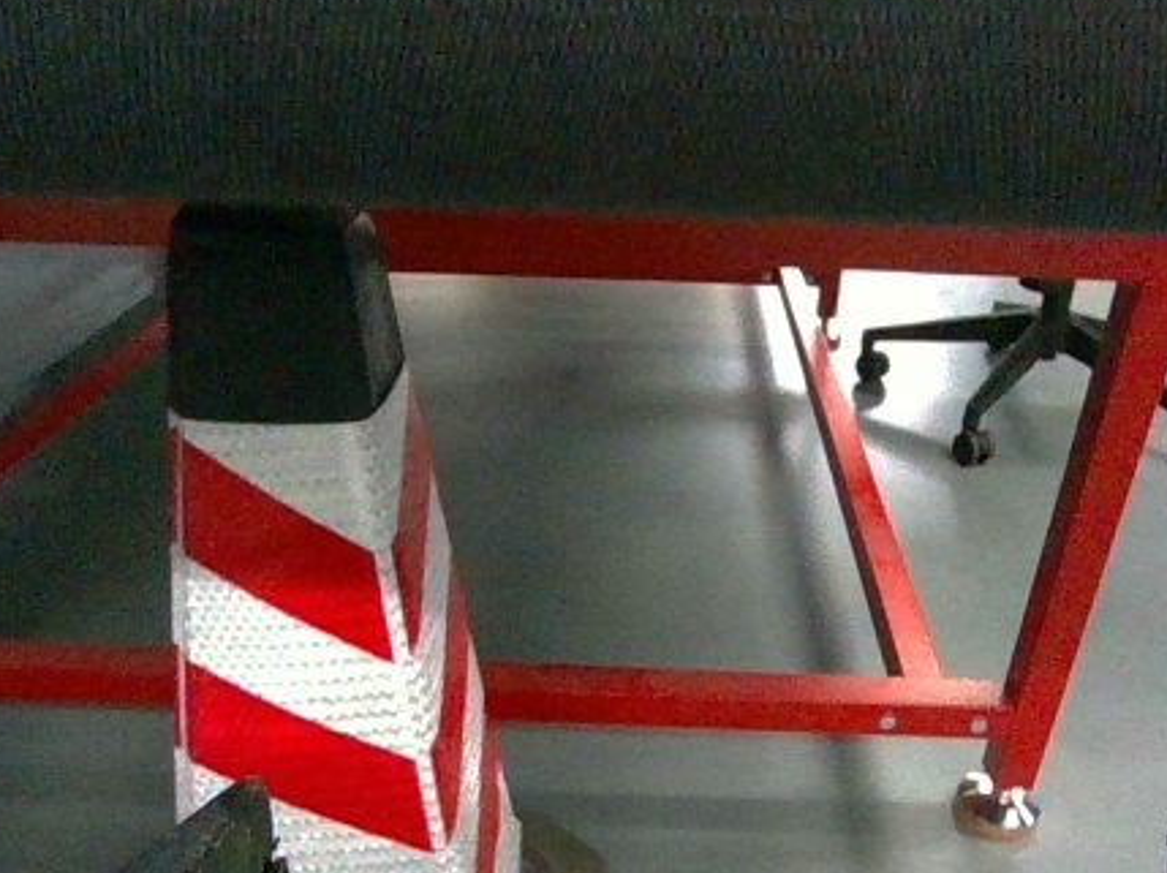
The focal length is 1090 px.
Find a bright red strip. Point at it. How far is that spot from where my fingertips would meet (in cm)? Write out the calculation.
Where the fingertips would meet: pixel (727, 815), depth: about 10.1 cm
Bright red strip: pixel (243, 534), depth: about 55.6 cm
Forward = object depth - fingertip depth = 55.6 - 10.1 = 45.5 cm
Right of the fingertips: about -20.7 cm
Down from the fingertips: about -4.0 cm
Distance = sqrt(forward^2 + right^2 + down^2) = sqrt(45.5^2 + (-20.7)^2 + (-4.0)^2) = 50.1 cm
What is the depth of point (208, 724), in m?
0.601
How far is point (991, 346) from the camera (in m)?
1.978
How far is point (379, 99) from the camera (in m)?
0.153
